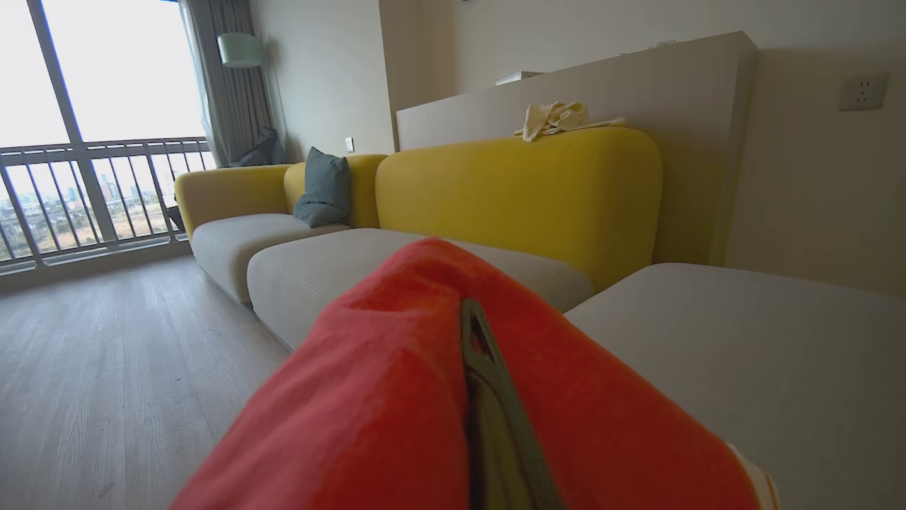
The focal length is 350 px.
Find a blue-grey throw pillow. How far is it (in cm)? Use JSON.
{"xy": [322, 207], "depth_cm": 153.2}
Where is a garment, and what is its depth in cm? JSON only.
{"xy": [555, 117], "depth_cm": 94.4}
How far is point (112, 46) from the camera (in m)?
2.35
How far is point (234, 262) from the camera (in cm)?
133.7
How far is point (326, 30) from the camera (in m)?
2.00
